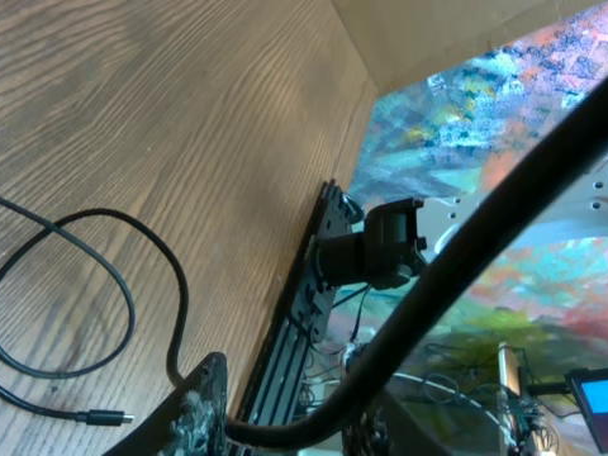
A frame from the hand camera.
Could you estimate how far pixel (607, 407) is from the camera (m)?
Around 1.213 m

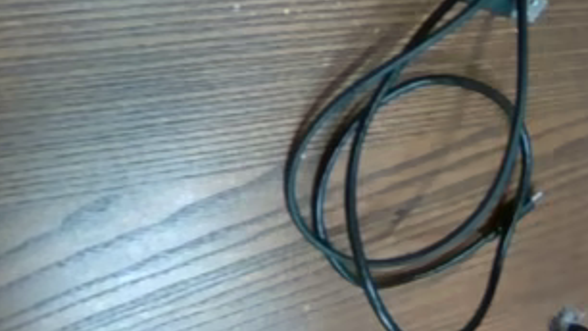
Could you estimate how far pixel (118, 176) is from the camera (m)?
Around 0.245 m

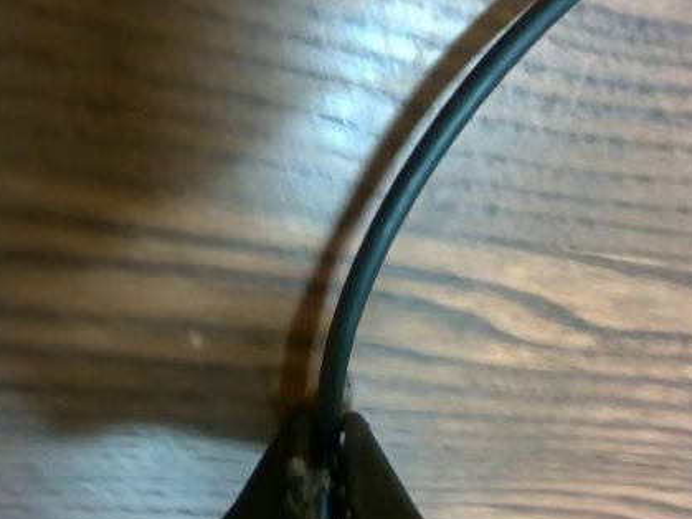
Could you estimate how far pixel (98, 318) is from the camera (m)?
Around 0.084 m

